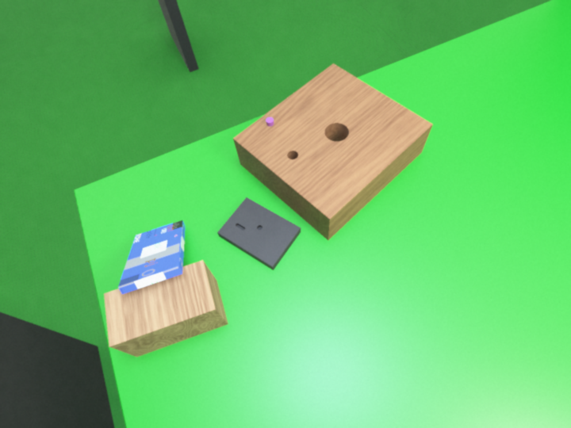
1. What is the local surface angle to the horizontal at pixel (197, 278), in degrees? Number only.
0
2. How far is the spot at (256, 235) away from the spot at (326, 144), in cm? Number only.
15.1
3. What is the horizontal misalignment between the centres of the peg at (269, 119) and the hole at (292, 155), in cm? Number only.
6.4
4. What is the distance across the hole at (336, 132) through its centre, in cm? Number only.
3.3
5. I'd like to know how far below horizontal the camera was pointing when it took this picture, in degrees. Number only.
61
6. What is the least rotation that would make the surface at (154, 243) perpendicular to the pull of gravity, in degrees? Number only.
37
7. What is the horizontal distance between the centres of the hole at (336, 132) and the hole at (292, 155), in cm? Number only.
6.9
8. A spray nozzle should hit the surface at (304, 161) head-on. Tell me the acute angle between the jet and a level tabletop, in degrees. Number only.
90
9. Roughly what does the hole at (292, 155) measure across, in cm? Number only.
1.5
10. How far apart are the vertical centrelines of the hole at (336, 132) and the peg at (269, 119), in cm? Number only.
9.3
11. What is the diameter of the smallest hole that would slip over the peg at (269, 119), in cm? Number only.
1.0
